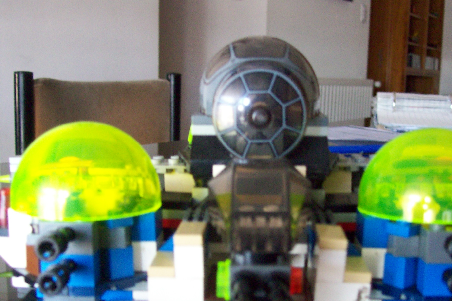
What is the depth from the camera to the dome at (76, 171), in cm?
19.6
